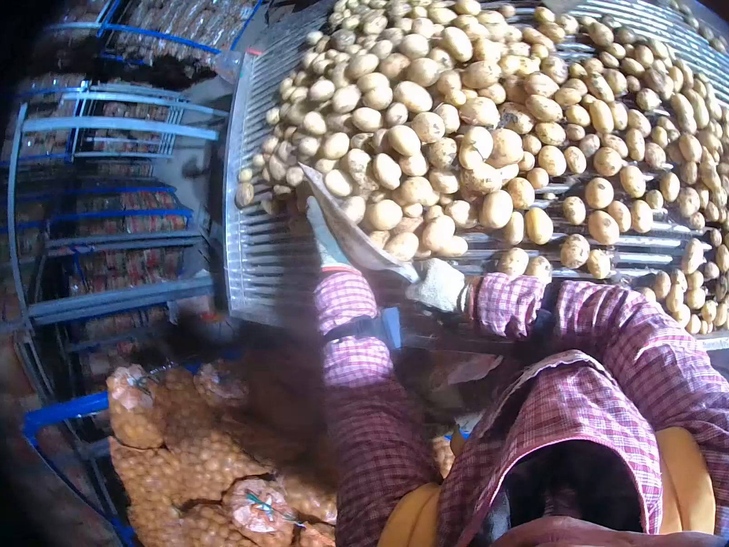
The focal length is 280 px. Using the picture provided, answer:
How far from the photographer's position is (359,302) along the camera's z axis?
16.83 inches

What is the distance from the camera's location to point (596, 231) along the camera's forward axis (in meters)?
0.33

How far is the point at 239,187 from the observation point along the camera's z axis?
79.7 cm

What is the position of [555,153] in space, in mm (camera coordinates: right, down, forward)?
(321, -209, 363)

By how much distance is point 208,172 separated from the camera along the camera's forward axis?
8.138 feet

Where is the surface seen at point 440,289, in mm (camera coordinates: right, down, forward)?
(110, 23, 394)

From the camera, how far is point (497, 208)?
1.319 ft

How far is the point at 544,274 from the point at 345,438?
39.0cm

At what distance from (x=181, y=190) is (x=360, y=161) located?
310.3 cm

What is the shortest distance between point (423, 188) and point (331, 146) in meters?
0.20

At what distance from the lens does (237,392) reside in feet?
3.36

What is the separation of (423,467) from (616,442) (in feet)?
0.73

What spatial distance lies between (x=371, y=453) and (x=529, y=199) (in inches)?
17.47

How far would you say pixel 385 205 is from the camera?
1.557 ft

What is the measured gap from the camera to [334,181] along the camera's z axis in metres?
0.50

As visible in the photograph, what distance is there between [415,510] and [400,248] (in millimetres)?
381

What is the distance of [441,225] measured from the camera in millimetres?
444

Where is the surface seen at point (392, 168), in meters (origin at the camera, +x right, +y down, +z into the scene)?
(0.044, -0.171, 0.431)
